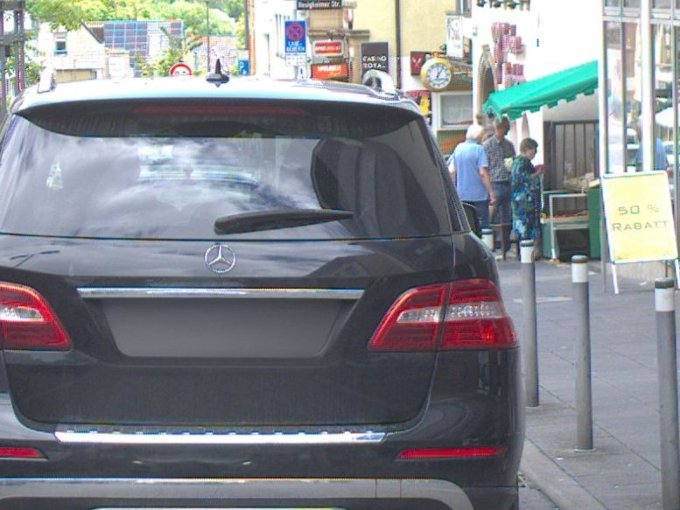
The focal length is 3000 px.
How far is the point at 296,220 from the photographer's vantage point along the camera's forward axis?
8642 mm

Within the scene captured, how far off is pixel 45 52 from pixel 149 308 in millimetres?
28881

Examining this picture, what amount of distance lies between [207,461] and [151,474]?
0.17 m

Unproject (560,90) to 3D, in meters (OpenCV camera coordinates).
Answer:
(2.74, -2.04, 37.38)

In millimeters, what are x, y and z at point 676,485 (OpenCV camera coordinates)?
(1480, 1009, 13264)

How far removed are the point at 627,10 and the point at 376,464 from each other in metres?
24.9

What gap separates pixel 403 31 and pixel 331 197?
65779 millimetres

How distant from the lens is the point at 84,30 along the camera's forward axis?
40.4 metres

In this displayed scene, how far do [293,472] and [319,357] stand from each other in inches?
14.3

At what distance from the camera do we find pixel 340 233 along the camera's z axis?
343 inches

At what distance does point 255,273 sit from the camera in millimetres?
8652

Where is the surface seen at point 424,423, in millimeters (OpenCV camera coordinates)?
(244, 485, 8691)

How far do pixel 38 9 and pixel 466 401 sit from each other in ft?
93.6

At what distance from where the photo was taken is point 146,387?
8.58m

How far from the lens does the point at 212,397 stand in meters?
8.62

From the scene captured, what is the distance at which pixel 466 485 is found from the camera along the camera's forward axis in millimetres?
8668

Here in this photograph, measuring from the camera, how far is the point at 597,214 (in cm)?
3948

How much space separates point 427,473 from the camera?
8.26m
